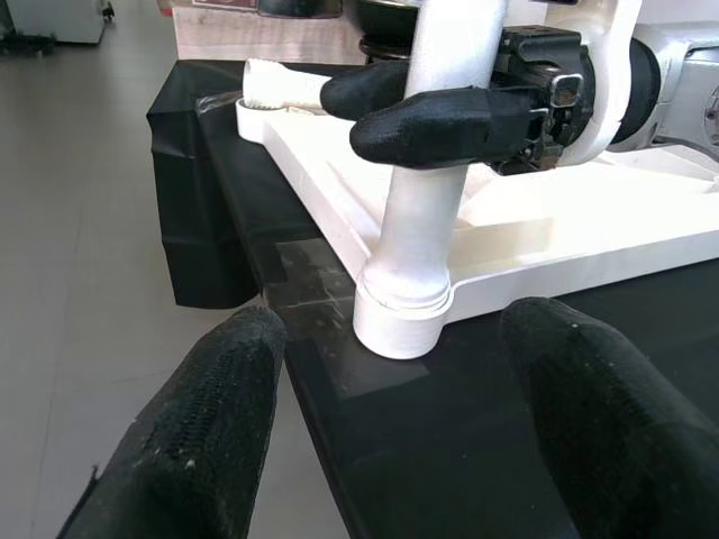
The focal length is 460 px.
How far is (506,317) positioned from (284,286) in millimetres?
209

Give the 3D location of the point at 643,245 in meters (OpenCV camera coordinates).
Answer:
(0.198, -0.015, 0.319)

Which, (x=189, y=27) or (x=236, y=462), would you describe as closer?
(x=236, y=462)

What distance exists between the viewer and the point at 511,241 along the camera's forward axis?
1.054 feet

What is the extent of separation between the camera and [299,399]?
0.238 m

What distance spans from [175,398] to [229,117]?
0.504 m

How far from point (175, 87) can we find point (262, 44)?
59.5cm

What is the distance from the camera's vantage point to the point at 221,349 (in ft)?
0.253

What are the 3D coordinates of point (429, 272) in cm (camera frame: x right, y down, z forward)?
(3.4, 0.3, 23.3)

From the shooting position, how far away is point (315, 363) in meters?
0.250

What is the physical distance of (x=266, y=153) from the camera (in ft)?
1.486

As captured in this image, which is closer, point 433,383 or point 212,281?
point 433,383

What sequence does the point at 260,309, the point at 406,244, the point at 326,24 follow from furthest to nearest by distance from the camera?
the point at 326,24
the point at 406,244
the point at 260,309

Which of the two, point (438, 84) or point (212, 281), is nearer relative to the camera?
point (438, 84)

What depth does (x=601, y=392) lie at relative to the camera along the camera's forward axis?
0.067 metres

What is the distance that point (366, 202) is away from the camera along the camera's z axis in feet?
1.170

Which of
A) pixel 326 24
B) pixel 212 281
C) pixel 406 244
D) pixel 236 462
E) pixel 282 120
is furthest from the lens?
pixel 326 24

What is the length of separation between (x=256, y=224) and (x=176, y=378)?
0.290 metres

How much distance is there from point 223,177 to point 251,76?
0.353 ft

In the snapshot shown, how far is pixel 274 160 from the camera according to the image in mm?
434

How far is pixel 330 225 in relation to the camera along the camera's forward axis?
0.321 meters

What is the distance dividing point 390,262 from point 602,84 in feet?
0.393

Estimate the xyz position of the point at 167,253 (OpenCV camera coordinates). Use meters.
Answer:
(-0.371, -0.027, 0.866)
